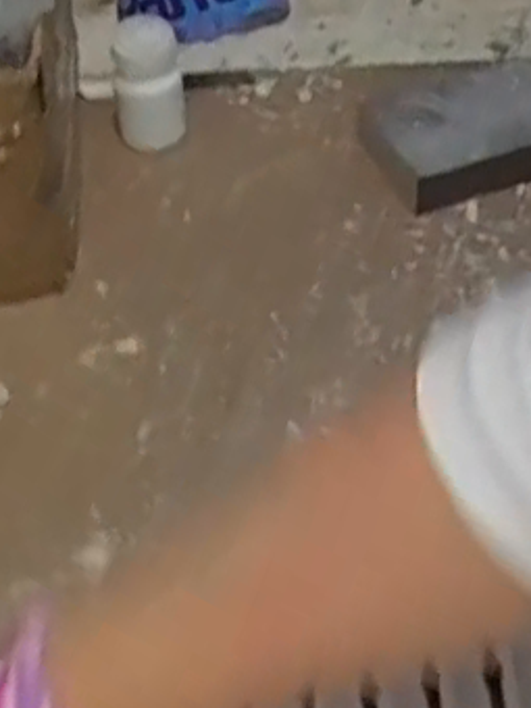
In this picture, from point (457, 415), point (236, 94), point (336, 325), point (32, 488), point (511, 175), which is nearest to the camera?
point (457, 415)

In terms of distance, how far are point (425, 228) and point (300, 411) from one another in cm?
13.1

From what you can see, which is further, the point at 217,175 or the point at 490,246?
the point at 217,175

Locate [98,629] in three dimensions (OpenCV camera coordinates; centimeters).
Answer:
(-6.3, 10.3, 45.3)

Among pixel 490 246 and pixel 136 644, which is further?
pixel 490 246

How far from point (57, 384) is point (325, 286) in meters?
0.134

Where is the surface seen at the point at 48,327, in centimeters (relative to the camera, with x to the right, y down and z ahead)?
(-10.3, -1.2, 56.2)

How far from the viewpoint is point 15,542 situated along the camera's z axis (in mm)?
480

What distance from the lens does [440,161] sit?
1.955 ft

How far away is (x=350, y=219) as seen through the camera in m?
0.607

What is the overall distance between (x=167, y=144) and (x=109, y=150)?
33 millimetres

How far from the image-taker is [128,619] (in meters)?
0.455

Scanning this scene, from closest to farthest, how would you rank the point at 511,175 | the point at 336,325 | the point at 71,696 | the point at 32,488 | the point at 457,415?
the point at 457,415 → the point at 71,696 → the point at 32,488 → the point at 336,325 → the point at 511,175

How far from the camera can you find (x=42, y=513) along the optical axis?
489 millimetres

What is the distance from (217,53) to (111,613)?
0.410 m

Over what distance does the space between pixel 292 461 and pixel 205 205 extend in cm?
18.6

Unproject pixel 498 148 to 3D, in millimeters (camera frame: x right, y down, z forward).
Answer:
(115, -102, 592)

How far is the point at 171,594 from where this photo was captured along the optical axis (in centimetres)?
46.3

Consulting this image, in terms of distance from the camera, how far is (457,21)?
75.5 centimetres

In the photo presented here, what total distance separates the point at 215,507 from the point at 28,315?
14.4cm

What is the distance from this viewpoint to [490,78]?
0.647 metres

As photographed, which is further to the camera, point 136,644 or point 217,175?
point 217,175

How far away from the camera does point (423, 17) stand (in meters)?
0.758
